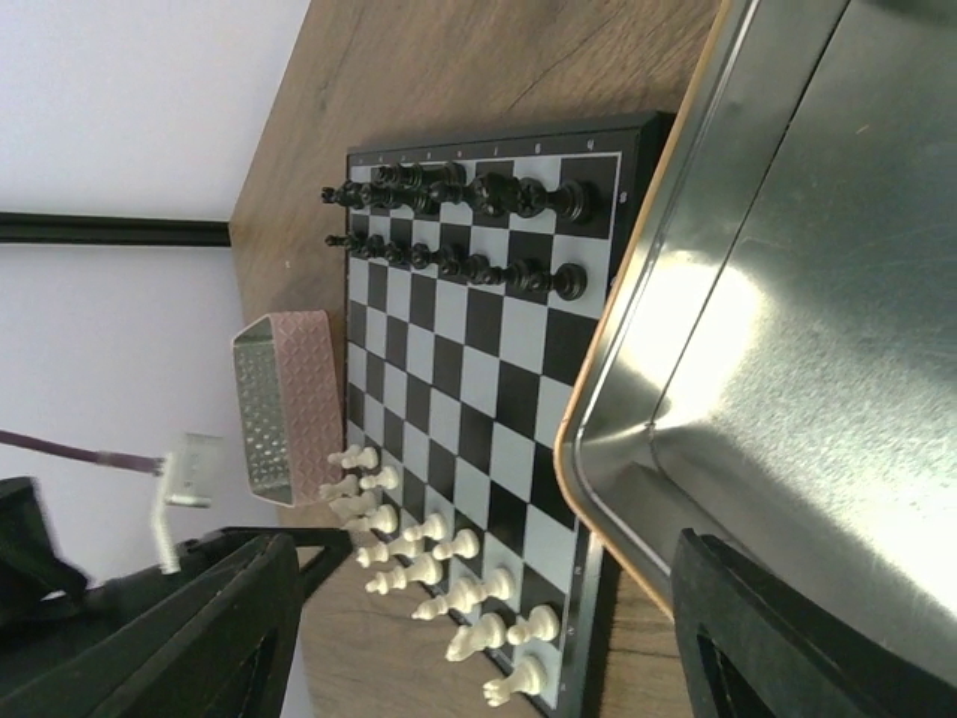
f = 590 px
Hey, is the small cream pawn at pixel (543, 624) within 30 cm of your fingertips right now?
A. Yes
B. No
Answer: A
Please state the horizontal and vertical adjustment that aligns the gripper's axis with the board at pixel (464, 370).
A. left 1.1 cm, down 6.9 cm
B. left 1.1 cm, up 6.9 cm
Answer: A
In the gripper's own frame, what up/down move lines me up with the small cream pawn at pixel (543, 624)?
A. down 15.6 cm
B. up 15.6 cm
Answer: A
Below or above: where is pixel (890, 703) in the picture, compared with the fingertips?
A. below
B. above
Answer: A
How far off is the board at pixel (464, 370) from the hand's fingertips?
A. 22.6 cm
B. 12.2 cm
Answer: A
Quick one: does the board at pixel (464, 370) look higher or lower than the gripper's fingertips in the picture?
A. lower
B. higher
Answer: B
